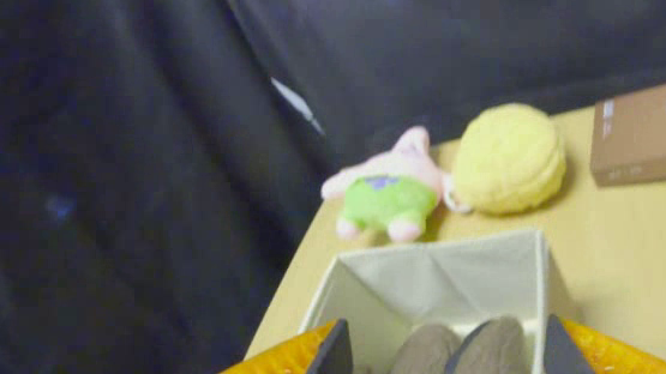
Operator: Find the distance between the open box at (443,277) and the camera. Use inches.
Robot: 12.9 in
Operator: Depth of pixel (166,276) from the viewer? Use inches.
Robot: 27.9 in
Operator: What's the range from the camera to pixel (505,271)? Use inches.
Robot: 11.4 in
Operator: Let me know how far beyond pixel (424,348) pixel (175,164) sits along the viewing direction. Use inches.
Robot: 16.6 in
Operator: How far back from the lens is pixel (467,0)? Use inches.
Robot: 27.9 in
Operator: What depth does the camera see pixel (597,265) at? Use inches.
Robot: 14.2 in
